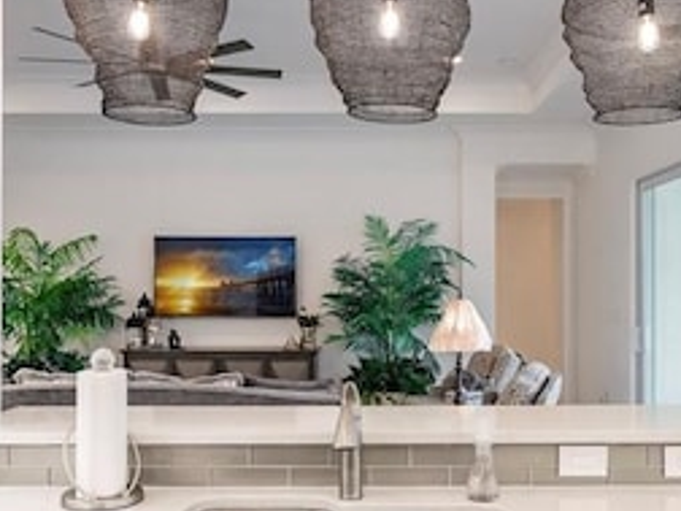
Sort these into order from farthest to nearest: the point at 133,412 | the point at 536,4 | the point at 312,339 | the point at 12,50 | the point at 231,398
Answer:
the point at 312,339 > the point at 12,50 > the point at 536,4 > the point at 231,398 > the point at 133,412

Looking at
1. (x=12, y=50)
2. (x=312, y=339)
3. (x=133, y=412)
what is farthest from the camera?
(x=312, y=339)

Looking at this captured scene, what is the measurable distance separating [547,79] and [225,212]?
2899 millimetres

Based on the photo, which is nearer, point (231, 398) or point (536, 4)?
point (231, 398)

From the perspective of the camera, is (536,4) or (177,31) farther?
(536,4)

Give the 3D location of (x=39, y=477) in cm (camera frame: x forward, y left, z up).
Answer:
(203, 70, -52)

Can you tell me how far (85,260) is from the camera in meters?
7.32

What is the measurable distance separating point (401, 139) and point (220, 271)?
190 cm

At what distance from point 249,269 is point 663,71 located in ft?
18.0

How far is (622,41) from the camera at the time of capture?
2007mm

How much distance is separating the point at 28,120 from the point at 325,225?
254cm

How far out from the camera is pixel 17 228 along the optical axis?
7362 millimetres

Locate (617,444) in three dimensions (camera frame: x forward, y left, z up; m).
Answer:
(1.98, -0.66, -0.45)

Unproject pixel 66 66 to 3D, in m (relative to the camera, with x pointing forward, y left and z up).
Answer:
(6.45, 1.98, 1.36)

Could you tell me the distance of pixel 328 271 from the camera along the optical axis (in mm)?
7354

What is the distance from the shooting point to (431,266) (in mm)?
6954

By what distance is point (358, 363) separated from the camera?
7.19m

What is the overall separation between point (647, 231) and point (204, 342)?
3.68m

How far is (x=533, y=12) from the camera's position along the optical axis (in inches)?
204

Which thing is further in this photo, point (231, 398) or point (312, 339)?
point (312, 339)

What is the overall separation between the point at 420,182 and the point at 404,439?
554cm

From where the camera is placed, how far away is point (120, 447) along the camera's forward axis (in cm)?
187

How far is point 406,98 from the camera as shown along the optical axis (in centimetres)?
197
